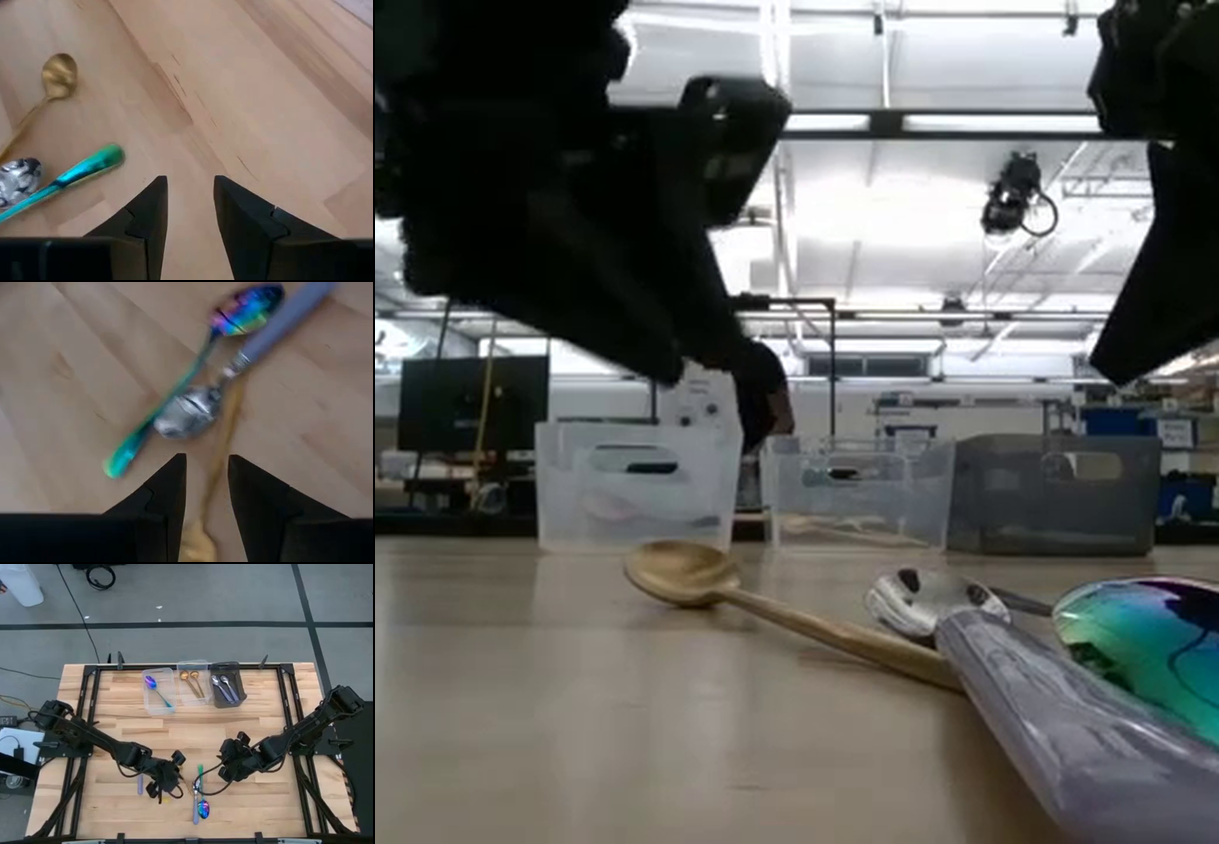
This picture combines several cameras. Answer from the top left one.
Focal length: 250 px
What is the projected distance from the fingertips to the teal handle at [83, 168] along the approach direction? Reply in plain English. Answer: Only counting the approach direction, the teal handle at [83, 168] is forward of the fingertip plane by 7.7 centimetres.
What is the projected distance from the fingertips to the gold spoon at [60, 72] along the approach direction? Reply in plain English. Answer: Only counting the approach direction, the gold spoon at [60, 72] is forward of the fingertip plane by 13.1 centimetres.
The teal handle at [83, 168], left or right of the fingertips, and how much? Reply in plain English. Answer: The horizontal offset in the image from the tool tip to the teal handle at [83, 168] is 7.7 centimetres left.
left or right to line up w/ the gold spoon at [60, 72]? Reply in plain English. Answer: Relative to the end effector, the gold spoon at [60, 72] falls on the left.
